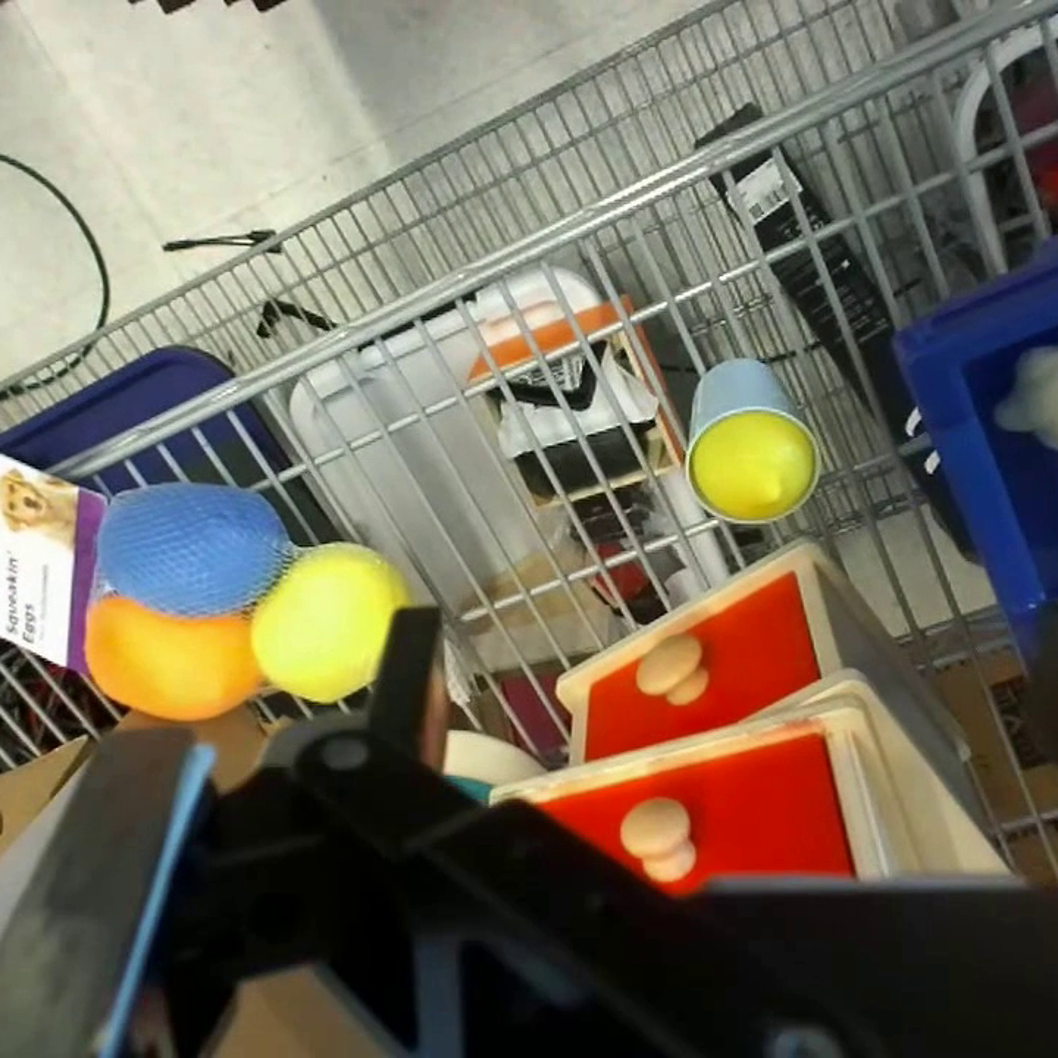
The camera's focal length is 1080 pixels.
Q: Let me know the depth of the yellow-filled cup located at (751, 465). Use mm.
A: 391
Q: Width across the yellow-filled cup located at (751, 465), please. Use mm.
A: 46
